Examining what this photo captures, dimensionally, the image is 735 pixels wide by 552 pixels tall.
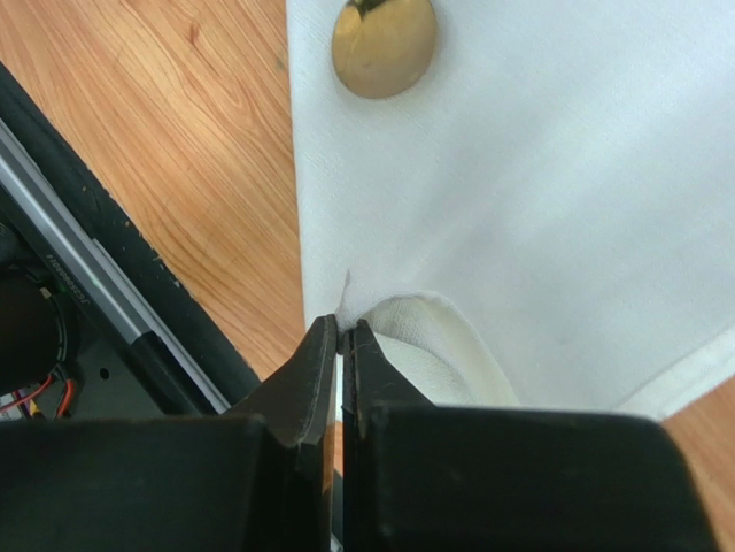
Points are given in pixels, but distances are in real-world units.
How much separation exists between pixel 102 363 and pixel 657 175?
0.857ft

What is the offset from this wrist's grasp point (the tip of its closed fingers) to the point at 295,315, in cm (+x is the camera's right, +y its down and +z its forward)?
(-2.3, 0.2, 7.7)

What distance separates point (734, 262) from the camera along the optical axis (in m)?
0.175

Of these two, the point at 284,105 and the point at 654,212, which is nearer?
the point at 654,212

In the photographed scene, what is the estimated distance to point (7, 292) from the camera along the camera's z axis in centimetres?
22.6

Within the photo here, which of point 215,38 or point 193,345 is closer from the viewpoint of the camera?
point 215,38

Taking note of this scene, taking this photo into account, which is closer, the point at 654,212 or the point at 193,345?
the point at 654,212

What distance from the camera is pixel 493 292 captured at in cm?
19.9

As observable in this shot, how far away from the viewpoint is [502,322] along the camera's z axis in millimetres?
201

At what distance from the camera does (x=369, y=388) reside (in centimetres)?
9.1

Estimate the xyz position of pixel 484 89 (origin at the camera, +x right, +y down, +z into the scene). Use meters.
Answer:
(0.043, -0.070, 0.186)

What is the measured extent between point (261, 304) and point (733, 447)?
194 mm

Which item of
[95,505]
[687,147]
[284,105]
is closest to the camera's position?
[95,505]

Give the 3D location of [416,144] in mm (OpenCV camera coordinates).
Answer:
(19, -52, 196)

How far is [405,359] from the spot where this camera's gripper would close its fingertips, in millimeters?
37

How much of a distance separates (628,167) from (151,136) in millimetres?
204

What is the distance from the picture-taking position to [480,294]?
20.0 centimetres

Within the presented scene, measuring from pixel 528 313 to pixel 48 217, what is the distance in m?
0.244

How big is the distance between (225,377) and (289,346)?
0.045 m

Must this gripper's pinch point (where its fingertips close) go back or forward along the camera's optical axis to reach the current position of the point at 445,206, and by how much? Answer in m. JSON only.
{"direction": "forward", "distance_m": 0.048}

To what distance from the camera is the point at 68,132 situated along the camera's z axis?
0.798ft

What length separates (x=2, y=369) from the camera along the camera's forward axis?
21.7 centimetres

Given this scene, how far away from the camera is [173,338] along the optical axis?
0.834ft

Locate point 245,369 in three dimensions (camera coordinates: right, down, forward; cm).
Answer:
(-6.1, 4.6, 24.2)

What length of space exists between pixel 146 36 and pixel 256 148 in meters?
0.076

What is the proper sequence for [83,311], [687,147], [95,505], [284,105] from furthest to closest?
[83,311], [284,105], [687,147], [95,505]

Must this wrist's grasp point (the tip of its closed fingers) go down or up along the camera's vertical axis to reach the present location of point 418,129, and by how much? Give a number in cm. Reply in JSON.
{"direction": "up", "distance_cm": 7.4}
